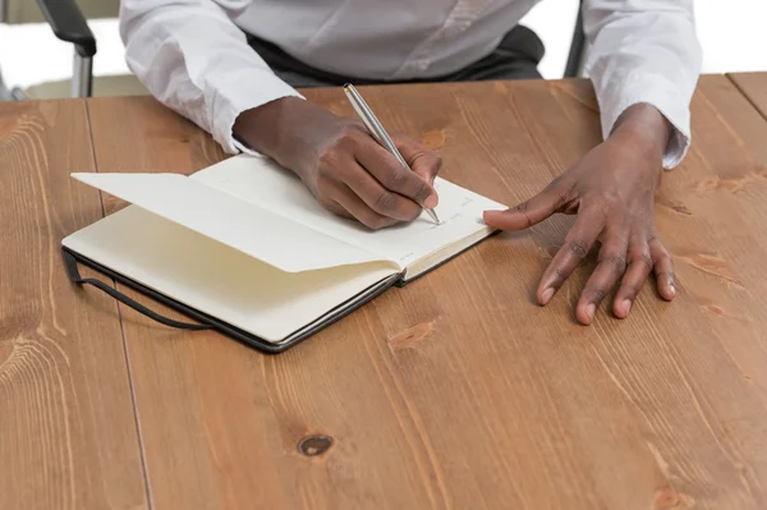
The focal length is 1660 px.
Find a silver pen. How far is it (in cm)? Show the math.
Location: (379, 131)
Opposite edges: (345, 85), (440, 221)
Span in pixels = sqrt((440 - 345)^2 + (221 - 85)^2) = 166 px
Actual span: about 11.9 cm
Distance = focal length * actual span / span in pixels = 1660 * 11.9 / 166 = 119.0 cm
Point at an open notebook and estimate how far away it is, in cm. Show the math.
Location: (262, 247)
Opposite edges: (67, 239), (481, 239)
Span in pixels = 481 - 67 = 414 px
Actual span: about 28.0 cm
Distance = focal length * actual span / span in pixels = 1660 * 28.0 / 414 = 112.3 cm
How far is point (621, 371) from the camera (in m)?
1.073
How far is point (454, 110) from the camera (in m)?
1.375
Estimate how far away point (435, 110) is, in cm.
137.3
